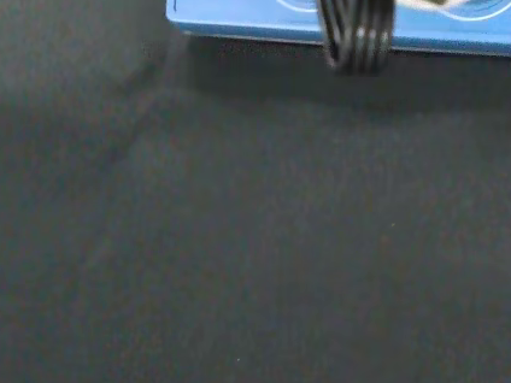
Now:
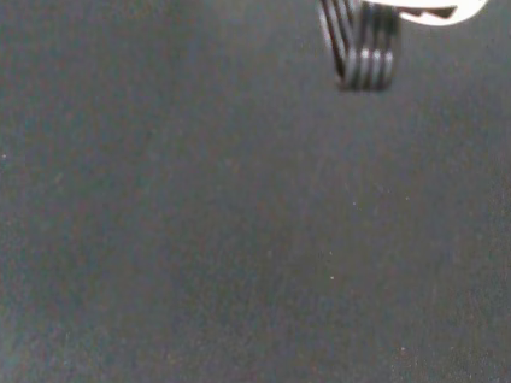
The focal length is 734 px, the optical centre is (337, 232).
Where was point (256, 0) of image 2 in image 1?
[171, 143]
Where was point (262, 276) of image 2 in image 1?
[176, 360]
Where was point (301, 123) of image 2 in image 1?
[209, 233]
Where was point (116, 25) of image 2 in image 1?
[57, 171]
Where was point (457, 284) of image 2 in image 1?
[342, 351]
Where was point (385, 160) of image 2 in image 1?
[278, 256]
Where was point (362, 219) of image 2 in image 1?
[261, 305]
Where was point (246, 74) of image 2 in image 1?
[163, 199]
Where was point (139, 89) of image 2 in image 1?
[74, 218]
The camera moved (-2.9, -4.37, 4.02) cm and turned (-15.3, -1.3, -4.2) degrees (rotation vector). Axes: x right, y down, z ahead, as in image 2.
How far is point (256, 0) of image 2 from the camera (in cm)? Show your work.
Match in image 1: (171, 143)
Lens distortion: small
With the camera's turn undone = (171, 143) rotated by (15.3, 1.3, 4.2) degrees = (192, -79)
Parallax in y = -79 - 0 = -79 px
Pixels from centre = -79 - 232 = -311 px
Depth = (focal length * move down - pixels from centre * move ahead) / parallax = (734 * (-4.37) - (-311) * 4.02) / (-79) = (-3207.58 - (-1250.22)) / (-79) = -1957.36 / (-79) = 24.8 cm
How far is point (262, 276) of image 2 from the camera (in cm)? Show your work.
Match in image 1: (176, 360)
Lens distortion: small
With the camera's turn undone = (176, 360) rotated by (15.3, 1.3, 4.2) degrees = (193, 151)
Parallax in y = 151 - 276 = -125 px
Pixels from centre = 151 - 232 = -81 px
Depth = (focal length * move down - pixels from centre * move ahead) / parallax = (734 * (-4.37) - (-81) * 4.02) / (-125) = (-3207.58 - (-325.62)) / (-125) = -2881.96 / (-125) = 23.1 cm
